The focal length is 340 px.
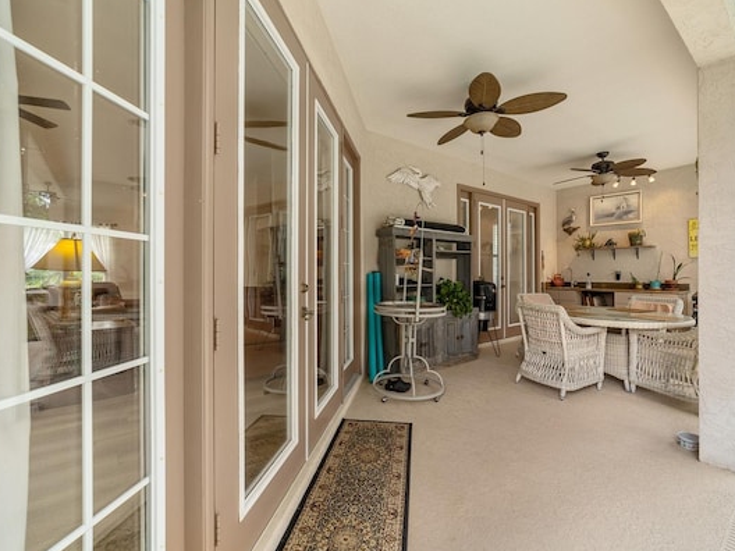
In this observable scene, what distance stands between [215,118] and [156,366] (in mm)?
791

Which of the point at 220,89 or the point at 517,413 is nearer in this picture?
the point at 220,89

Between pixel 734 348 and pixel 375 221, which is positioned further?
pixel 375 221

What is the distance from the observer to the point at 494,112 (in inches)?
112

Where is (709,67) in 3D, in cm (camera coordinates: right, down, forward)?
(206, -125, 199)

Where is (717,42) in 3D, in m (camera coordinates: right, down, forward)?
(1.95, -1.29, 1.84)

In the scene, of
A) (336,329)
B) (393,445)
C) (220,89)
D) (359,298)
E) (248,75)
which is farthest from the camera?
(359,298)

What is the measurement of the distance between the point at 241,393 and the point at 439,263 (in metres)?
3.89

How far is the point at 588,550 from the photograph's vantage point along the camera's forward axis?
54.7 inches

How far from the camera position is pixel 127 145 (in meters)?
0.97

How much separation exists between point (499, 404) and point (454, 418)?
1.80ft

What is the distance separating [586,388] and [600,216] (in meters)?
4.09

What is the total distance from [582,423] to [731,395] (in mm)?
919

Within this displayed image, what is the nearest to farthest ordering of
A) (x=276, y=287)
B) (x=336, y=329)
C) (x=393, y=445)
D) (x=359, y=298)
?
(x=276, y=287), (x=393, y=445), (x=336, y=329), (x=359, y=298)

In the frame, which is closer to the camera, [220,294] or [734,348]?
[220,294]

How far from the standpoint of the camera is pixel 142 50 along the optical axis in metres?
1.00

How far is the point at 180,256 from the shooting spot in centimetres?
109

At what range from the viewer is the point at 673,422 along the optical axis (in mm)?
2552

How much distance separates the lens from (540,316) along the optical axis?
128 inches

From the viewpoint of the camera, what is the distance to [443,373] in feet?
12.9

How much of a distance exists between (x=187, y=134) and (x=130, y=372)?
2.38 feet

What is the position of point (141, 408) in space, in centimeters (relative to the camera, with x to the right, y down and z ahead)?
(-63, 37, 99)

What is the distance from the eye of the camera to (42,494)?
0.77 meters
